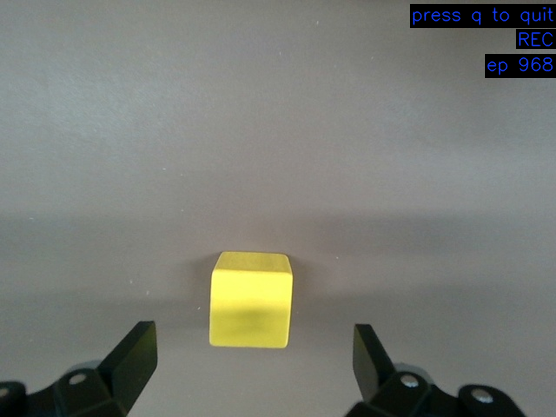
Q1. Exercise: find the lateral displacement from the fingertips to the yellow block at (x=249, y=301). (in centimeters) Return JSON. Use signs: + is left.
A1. {"left_cm": 0.7}

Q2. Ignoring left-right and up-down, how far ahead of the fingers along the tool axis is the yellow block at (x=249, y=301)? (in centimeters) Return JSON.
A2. {"value_cm": 4.3}

